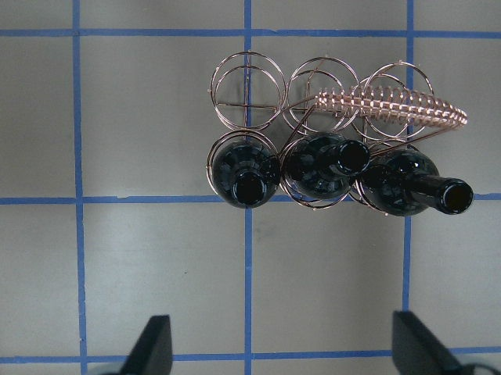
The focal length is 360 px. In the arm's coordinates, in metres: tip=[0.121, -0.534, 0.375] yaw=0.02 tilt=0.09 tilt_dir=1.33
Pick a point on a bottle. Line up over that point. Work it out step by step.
Bottle: pixel (402, 183)
Going straight down, the gripper lands at: (255, 227)
Error right in the picture ≈ 0.137 m
Error up in the picture ≈ 0.059 m
Picture right, in the arm's axes = (cos(yaw), sin(yaw)) = (cos(0.02), sin(0.02)) = (1.000, 0.020)
Picture up, in the arm's axes = (-sin(yaw), cos(yaw)) = (-0.020, 1.000)
Move = error right · picture right + error up · picture up = 0.137 · (1.000, 0.020) + 0.059 · (-0.020, 1.000) = (0.136, 0.062) m
Goal = tip + move = (0.121, -0.534) + (0.136, 0.062) = (0.257, -0.472) m
Length of the move = √(0.136² + 0.062²) = 0.149 m
Lined up before the move (within 0.02 m)? 0.149 ≥ 0.02, so no
